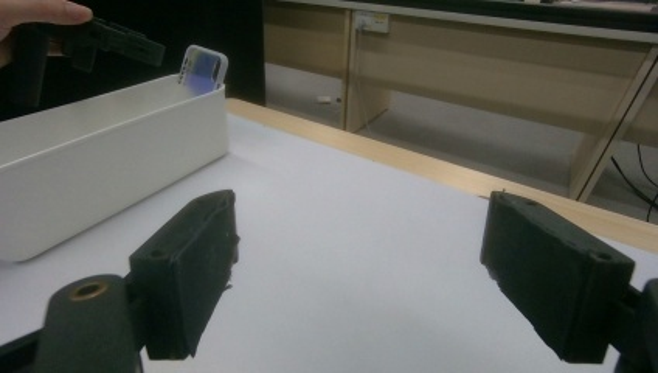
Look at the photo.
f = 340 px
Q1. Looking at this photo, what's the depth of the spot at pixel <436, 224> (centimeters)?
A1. 35.8 centimeters

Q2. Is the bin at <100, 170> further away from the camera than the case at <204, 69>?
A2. no

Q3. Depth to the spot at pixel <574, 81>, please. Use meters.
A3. 1.338 meters

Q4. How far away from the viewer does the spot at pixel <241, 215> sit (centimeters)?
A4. 36.2 centimeters

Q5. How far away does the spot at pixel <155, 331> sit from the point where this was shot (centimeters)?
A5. 6.6 centimeters

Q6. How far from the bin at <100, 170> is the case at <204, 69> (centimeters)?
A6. 18.9 centimeters

